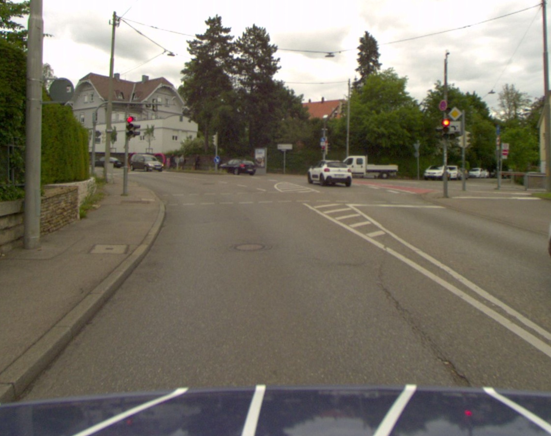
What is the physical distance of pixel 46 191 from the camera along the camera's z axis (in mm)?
10192

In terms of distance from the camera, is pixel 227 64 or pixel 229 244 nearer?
pixel 229 244

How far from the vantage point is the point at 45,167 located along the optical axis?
10.5m

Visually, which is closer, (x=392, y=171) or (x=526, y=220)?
(x=526, y=220)

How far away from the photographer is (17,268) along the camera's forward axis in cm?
646

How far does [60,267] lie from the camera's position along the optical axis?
6.58 metres

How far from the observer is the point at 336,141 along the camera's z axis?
46.5 metres

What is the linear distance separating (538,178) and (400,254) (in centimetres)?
2350

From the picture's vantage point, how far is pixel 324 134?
45.4m

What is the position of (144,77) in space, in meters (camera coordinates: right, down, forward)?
(-23.52, -25.14, 76.44)

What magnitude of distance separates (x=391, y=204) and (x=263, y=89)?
34.0 m

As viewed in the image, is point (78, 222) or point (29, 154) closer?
point (29, 154)

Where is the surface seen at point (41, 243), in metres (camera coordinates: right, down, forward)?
(-4.20, 0.43, 7.96)

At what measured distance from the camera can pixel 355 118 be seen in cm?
4673

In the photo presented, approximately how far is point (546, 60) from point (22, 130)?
24.4 m

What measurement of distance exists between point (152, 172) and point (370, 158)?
2229 centimetres

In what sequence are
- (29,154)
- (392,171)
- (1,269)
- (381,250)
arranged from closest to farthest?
(1,269) → (29,154) → (381,250) → (392,171)

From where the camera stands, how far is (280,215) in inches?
519

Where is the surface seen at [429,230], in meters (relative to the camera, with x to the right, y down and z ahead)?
(3.55, 0.25, 10.51)

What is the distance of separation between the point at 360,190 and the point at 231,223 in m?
12.2

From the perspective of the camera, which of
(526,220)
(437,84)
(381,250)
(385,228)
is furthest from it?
(437,84)

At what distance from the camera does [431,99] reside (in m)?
51.7

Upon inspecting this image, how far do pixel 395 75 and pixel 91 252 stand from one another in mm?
46245
